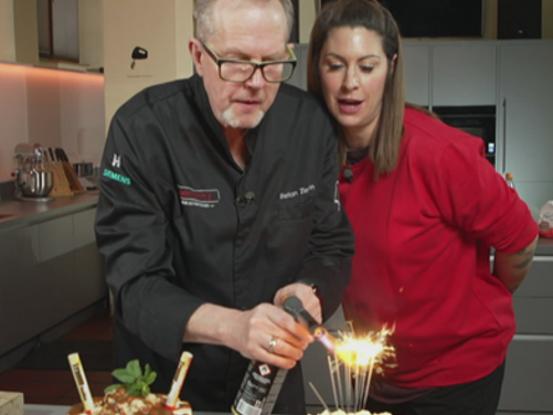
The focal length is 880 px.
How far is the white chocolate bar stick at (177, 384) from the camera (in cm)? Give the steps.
Edge pixels: (187, 351), (169, 409)
Real size ≈ 12.0 cm
Apparent size = sqrt((187 - 169)^2 + (409 - 351)^2) = 61 px
Distance = focal length * real size / apparent size = 880 * 12.0 / 61 = 173.1 cm
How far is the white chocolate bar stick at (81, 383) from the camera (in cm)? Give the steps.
Edge pixels: (72, 352), (91, 414)
Real size ≈ 12.8 cm
Apparent size = sqrt((91 - 72)^2 + (414 - 352)^2) = 65 px
Distance = focal length * real size / apparent size = 880 * 12.8 / 65 = 173.3 cm
